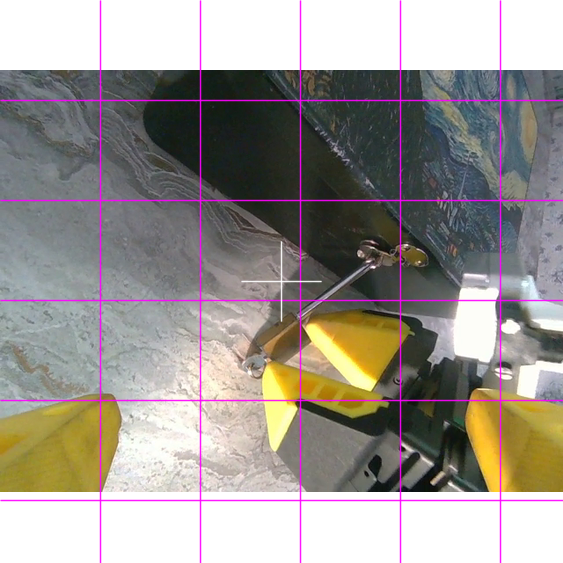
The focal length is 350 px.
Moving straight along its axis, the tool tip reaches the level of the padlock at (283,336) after 9.2 centimetres.
